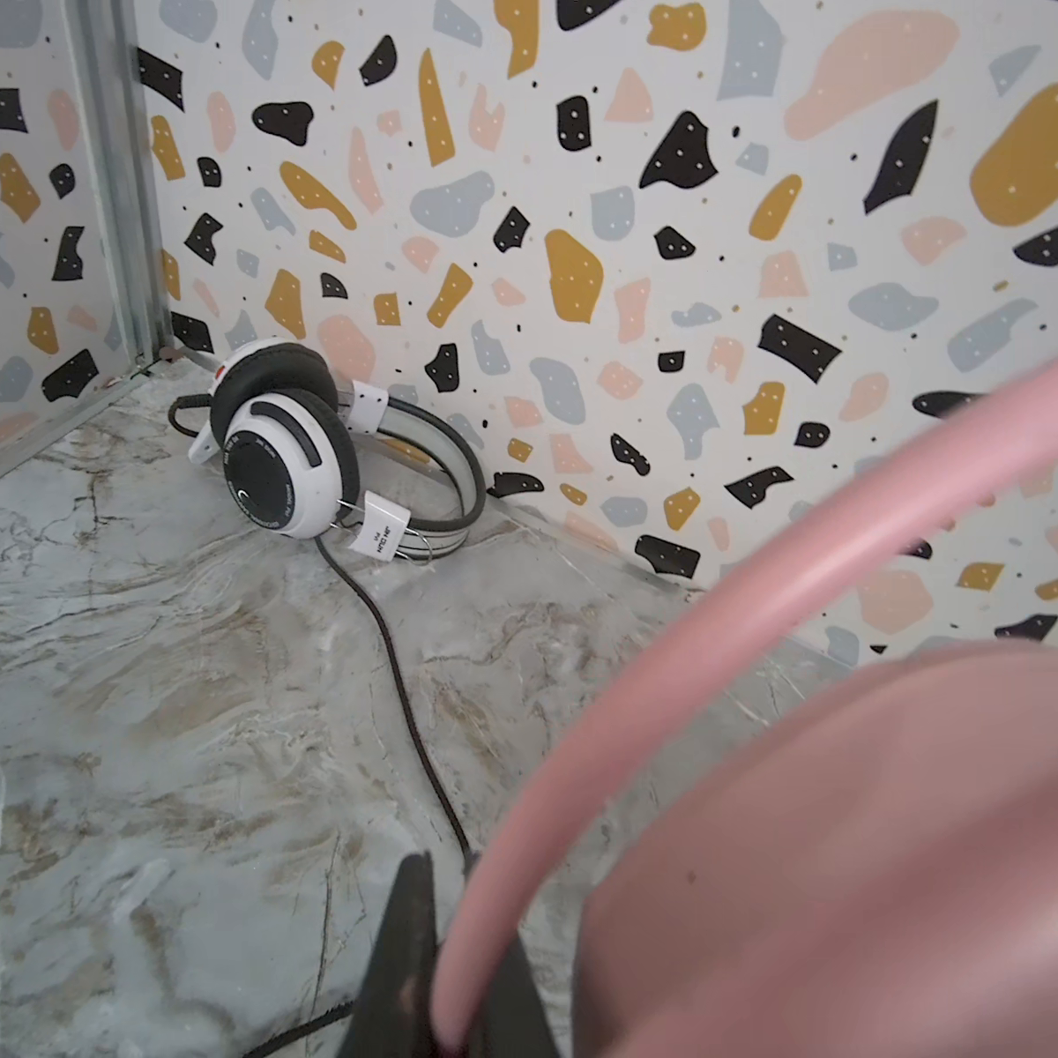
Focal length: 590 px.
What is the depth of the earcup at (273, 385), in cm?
41.7
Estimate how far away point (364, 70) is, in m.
0.394
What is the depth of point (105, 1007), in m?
0.262
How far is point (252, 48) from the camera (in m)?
0.409
